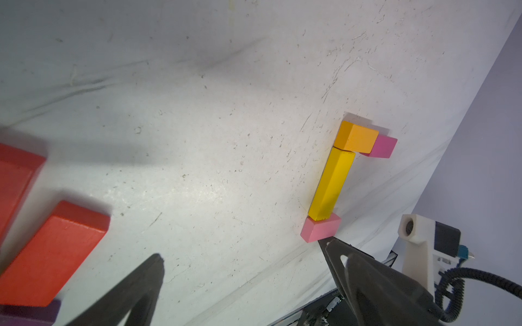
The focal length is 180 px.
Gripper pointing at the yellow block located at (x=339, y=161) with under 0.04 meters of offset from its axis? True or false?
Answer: false
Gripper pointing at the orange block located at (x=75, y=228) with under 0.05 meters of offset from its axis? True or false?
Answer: false
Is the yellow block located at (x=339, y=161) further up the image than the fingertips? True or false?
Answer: true
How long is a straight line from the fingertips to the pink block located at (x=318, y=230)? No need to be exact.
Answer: approximately 18 centimeters
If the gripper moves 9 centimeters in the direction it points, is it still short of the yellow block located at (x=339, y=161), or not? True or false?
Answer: true
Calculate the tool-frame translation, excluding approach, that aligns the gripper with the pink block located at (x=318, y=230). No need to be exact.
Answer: 8 centimeters to the right, then 10 centimeters down
